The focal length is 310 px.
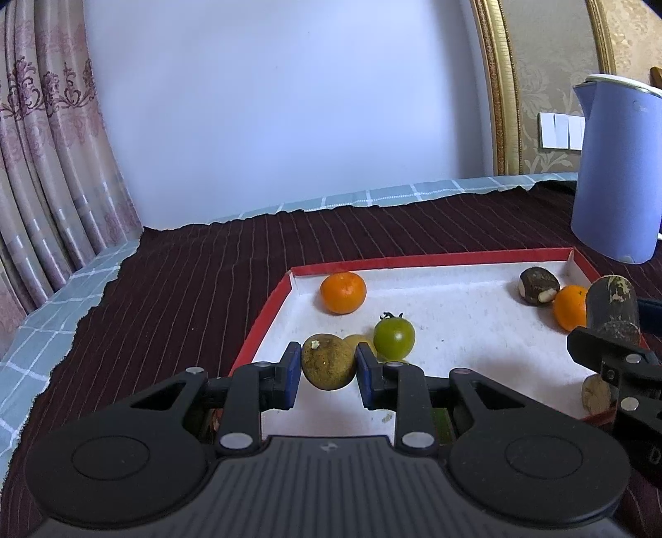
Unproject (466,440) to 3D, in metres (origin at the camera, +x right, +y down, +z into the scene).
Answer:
(0.031, 0.037, 0.057)

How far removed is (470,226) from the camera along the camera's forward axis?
15.80 inches

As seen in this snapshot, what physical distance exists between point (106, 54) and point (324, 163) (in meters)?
0.931

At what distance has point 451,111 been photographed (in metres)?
0.683

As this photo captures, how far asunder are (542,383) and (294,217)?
1.519 feet

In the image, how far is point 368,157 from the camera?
80.0 cm

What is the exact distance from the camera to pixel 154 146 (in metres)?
0.862

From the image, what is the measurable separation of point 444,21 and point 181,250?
0.824 metres

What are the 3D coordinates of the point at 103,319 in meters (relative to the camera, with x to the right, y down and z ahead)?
(-0.341, 0.066, 0.377)

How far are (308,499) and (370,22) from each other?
0.876m

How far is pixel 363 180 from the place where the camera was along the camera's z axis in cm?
83.8

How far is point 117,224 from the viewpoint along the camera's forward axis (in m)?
0.991

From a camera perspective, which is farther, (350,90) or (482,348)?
(350,90)

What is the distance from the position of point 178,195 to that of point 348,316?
905mm

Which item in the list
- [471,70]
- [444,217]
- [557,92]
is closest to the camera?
[444,217]

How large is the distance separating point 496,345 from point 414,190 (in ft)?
1.366

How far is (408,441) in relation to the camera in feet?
0.198

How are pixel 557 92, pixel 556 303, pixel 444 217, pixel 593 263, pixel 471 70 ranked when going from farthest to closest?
pixel 471 70
pixel 557 92
pixel 444 217
pixel 593 263
pixel 556 303

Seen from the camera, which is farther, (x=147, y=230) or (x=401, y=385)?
(x=147, y=230)

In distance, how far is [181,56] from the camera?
68.4 cm

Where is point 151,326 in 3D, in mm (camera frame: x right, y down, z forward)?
(-224, 64, 343)

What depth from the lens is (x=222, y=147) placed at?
84.3 centimetres

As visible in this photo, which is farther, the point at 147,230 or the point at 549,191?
the point at 147,230
